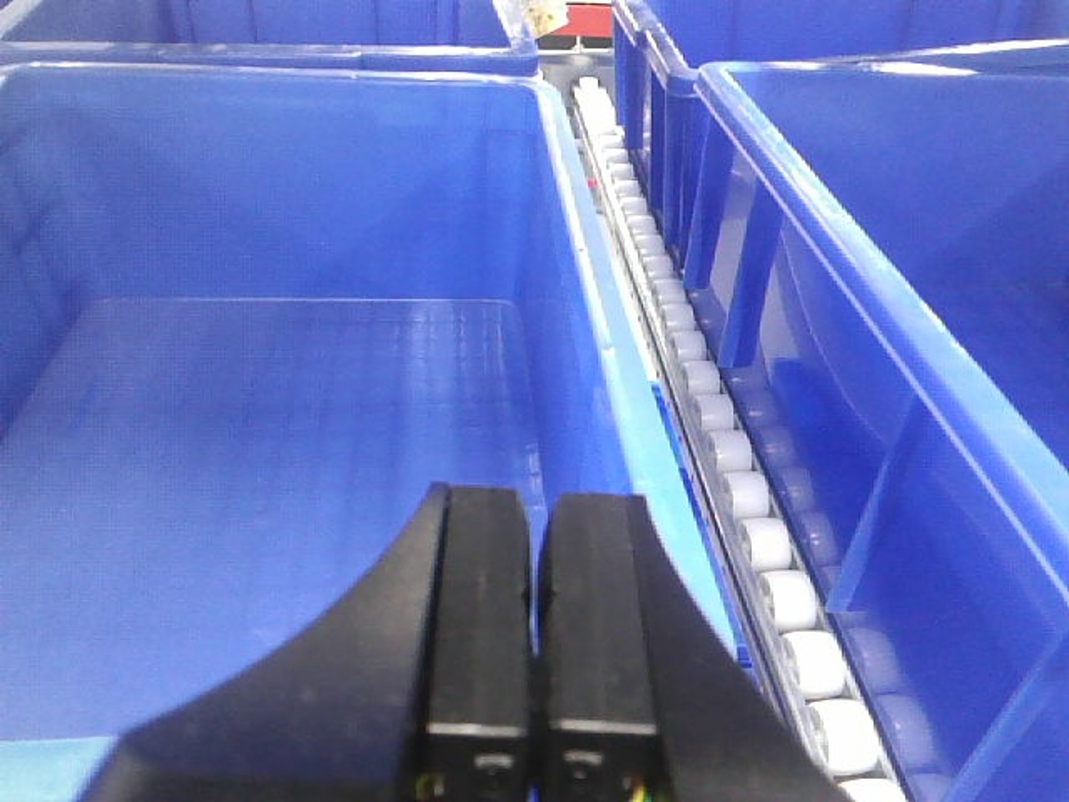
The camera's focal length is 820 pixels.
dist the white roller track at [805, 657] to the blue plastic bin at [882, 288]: 184 millimetres
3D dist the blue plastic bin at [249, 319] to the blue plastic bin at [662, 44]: 376 millimetres
